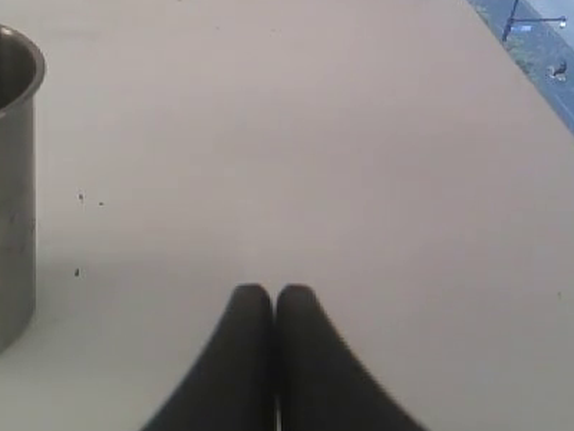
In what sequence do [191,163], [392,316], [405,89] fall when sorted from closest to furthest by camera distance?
1. [392,316]
2. [191,163]
3. [405,89]

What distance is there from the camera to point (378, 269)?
0.37m

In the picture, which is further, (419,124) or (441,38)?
(441,38)

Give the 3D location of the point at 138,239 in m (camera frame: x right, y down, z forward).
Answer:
(-0.079, 0.012, 0.372)

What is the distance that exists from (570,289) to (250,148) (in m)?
0.20

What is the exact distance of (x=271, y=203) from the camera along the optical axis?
1.334 ft

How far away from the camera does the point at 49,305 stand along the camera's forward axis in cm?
33.2

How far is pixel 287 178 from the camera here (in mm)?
426

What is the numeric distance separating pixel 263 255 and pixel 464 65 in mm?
288

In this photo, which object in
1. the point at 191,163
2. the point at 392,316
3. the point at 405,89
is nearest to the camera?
the point at 392,316

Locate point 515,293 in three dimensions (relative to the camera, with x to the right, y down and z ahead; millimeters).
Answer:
(116, 39, 371)

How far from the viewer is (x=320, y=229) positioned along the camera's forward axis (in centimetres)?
39.3

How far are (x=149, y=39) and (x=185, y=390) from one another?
0.51 metres

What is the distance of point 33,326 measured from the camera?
32.2 centimetres

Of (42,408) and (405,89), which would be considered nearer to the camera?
(42,408)

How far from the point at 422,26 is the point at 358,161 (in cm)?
22.9

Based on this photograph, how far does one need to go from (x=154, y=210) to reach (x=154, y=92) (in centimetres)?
13.0

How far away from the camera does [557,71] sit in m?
2.03

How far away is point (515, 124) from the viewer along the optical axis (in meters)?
0.51

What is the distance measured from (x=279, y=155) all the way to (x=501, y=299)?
0.16m

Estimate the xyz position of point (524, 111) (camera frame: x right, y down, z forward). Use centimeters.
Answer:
(17.2, -7.6, 51.9)

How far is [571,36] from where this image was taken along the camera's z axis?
2094 mm
